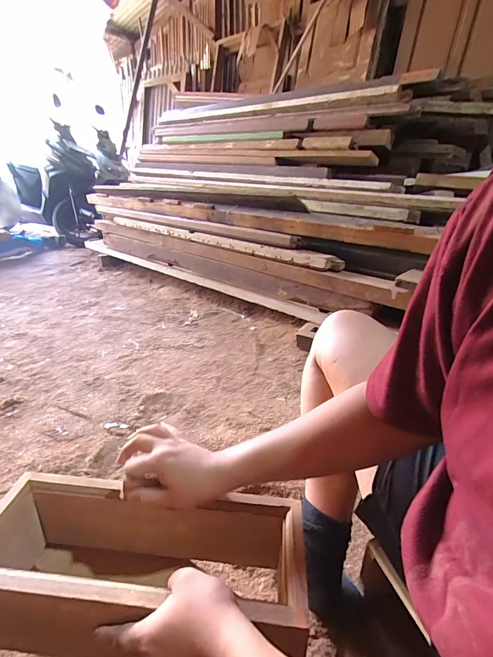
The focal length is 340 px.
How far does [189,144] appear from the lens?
2224mm

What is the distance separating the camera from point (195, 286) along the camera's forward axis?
1927 mm

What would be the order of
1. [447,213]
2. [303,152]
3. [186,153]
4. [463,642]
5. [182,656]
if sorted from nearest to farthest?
[463,642] → [182,656] → [447,213] → [303,152] → [186,153]

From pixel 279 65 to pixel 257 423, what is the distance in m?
2.03

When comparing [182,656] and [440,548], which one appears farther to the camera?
[182,656]

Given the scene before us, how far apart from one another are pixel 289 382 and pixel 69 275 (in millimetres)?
1760

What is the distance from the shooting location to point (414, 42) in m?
1.77

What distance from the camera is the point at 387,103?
1.52 m

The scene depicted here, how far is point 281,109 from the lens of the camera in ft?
6.29

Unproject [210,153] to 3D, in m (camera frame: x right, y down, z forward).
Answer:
(-0.232, -1.130, 2.184)

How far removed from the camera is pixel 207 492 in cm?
42.3

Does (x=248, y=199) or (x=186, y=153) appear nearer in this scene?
(x=248, y=199)

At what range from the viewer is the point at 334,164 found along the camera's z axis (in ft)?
5.67

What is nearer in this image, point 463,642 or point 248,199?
point 463,642

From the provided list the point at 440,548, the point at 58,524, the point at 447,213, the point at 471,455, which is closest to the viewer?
the point at 471,455

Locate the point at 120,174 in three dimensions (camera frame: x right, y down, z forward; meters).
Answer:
(-0.890, -1.082, 2.364)

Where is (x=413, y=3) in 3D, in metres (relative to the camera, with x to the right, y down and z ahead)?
(0.837, -1.634, 1.718)

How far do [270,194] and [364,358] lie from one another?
137.0 centimetres

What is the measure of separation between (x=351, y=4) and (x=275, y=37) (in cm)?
40.2

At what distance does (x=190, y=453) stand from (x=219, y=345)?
99.9cm

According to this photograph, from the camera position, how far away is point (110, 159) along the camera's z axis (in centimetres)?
226.3

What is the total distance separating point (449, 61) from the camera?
62.69 inches

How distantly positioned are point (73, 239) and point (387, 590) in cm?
273.9
